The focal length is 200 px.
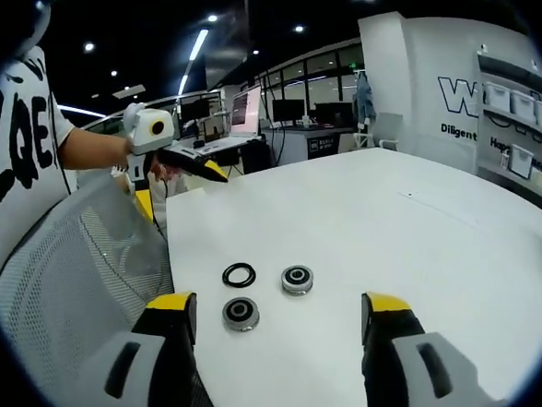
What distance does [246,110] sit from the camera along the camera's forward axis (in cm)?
84.0

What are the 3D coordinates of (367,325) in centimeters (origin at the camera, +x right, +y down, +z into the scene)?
(6.7, 8.5, 10.5)

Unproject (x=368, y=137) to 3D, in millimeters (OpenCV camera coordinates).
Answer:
(1227, -829, 2162)

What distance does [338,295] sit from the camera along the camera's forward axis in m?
0.221

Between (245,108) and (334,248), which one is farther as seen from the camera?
(245,108)

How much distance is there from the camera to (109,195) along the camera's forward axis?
26.6 cm

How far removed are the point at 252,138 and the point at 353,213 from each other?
0.543 metres

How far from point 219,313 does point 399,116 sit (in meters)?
2.550

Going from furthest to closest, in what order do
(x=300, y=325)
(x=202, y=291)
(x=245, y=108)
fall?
(x=245, y=108)
(x=202, y=291)
(x=300, y=325)

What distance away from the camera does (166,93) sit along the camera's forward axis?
4061 mm

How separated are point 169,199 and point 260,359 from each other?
1.847ft

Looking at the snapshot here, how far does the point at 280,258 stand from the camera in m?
0.301

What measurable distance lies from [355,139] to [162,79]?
432.3 cm

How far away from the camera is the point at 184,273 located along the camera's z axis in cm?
28.1

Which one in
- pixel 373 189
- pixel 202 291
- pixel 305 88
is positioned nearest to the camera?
pixel 202 291

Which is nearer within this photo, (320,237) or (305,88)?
(320,237)

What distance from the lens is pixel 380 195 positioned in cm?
46.7

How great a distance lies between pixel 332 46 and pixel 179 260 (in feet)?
13.533

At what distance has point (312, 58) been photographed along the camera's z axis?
321.1 cm

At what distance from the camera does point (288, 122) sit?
8.536ft

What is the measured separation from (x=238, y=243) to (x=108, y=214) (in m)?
0.250

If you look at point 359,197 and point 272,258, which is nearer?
point 272,258

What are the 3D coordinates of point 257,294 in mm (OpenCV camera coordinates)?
(-18, 120, 238)
